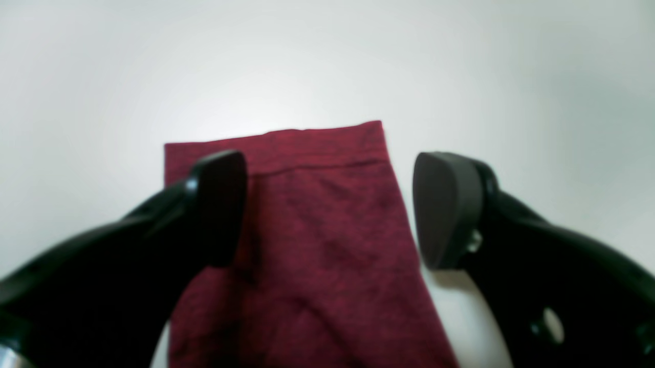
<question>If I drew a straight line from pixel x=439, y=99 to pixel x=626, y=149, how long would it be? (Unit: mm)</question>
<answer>93 mm</answer>
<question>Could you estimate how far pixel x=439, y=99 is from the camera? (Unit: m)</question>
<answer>0.139 m</answer>
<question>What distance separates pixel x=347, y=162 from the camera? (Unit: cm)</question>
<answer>13.0 cm</answer>
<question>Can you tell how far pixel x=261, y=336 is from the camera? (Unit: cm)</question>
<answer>11.1 cm</answer>
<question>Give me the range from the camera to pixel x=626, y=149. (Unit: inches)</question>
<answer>5.2 in</answer>
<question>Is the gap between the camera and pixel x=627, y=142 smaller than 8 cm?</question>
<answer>no</answer>
